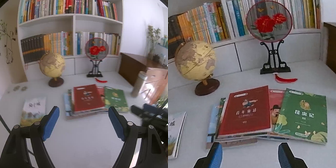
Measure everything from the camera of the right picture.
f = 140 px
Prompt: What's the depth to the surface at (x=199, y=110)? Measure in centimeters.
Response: It's 56.7 cm away.

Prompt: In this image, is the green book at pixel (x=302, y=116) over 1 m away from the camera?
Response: No.

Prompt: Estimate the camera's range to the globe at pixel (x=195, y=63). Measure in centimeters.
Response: Around 53.7 cm.

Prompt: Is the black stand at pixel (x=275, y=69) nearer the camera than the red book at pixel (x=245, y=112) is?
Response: No.

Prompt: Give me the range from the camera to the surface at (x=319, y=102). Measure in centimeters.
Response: Depth: 47.4 cm.

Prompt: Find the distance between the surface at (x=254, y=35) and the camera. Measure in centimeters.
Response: Close to 63.4 cm.

